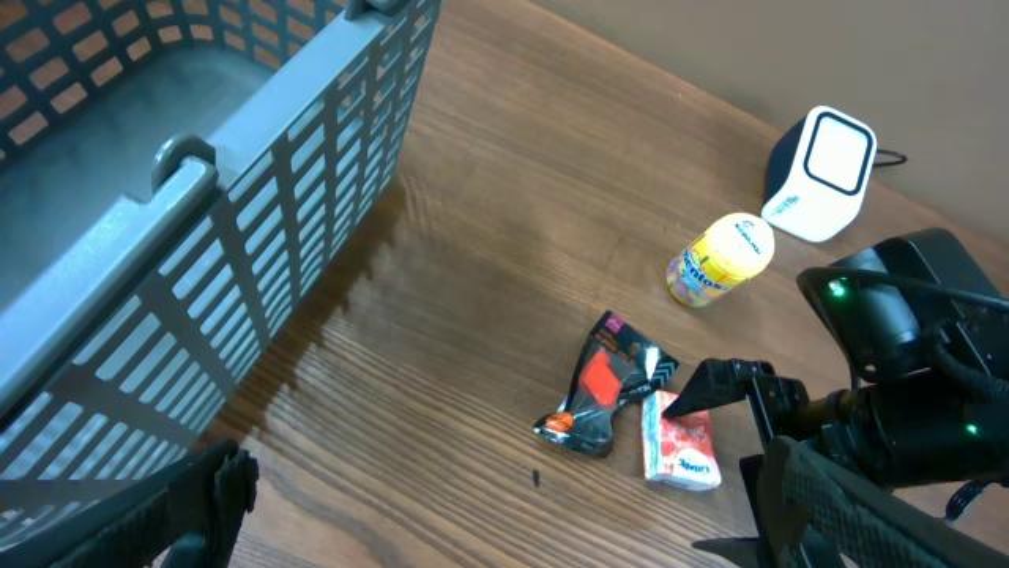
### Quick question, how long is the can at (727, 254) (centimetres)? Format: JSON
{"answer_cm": 10.5}

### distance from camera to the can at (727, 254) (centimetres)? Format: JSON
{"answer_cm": 43.8}

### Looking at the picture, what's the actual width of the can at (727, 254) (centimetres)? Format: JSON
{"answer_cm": 5.3}

